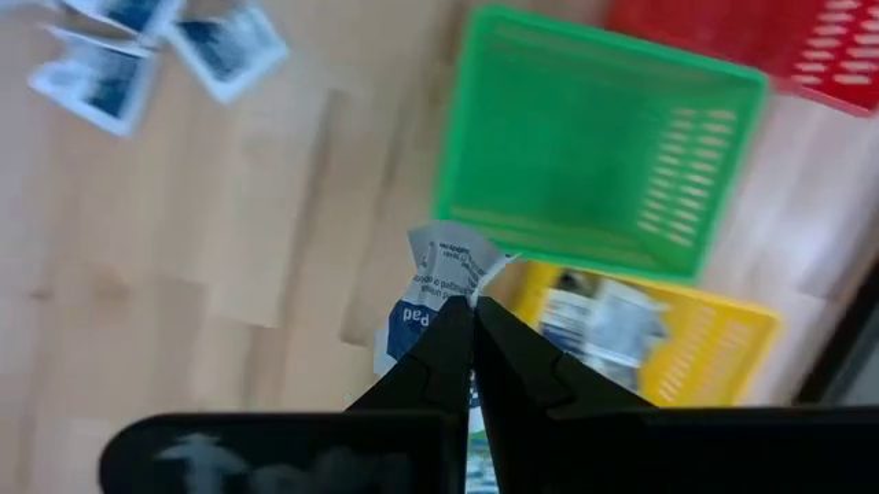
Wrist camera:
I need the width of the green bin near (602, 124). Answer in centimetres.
The green bin near (602, 124) is roughly 15.3 cm across.
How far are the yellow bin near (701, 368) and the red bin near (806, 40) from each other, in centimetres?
From the yellow bin near (701, 368) to the red bin near (806, 40) it is 21.7 cm.
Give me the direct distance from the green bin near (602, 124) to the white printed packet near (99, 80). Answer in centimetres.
distance from the green bin near (602, 124) to the white printed packet near (99, 80) is roughly 28.7 cm
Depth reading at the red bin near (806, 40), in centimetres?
The distance between the lens and the red bin near (806, 40) is 26.9 cm.
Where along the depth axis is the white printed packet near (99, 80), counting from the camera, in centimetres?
The white printed packet near (99, 80) lies at roughly 24.2 cm from the camera.
